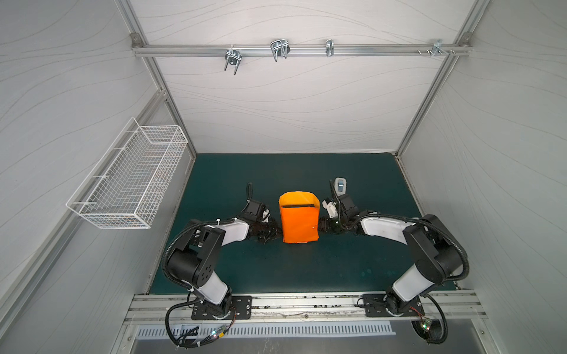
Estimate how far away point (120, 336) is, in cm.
70.6
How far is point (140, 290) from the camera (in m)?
0.818
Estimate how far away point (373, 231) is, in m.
0.638
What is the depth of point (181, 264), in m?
0.461
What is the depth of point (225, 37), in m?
0.814
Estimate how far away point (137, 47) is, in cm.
78.6
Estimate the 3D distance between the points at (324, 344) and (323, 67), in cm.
101.1
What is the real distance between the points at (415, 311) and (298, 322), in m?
0.402
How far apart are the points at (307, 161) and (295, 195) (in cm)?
40.0
